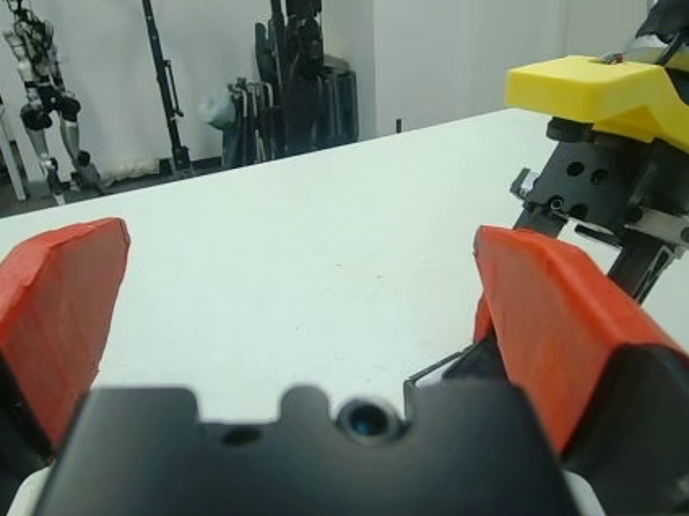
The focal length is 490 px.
1. Camera distance of the surface at column 108, row 80 (m)?
2.70 metres
2. Guess how far the surface at column 301, row 362 is from the lens. (Unit: m)
0.28 metres
3. In this picture, how far from the camera is the surface at column 680, row 161 (m)?
0.21 metres
4. Check which of the surface at column 30, row 31 and the surface at column 119, row 65 is farther from the camera.
the surface at column 119, row 65
5. Figure out whether the surface at column 353, row 83 or the surface at column 655, row 218 is nearer the camera.
the surface at column 655, row 218
6. What is the Euclidean distance between the surface at column 30, row 31 and the surface at column 119, row 65 (m)?
0.72 metres
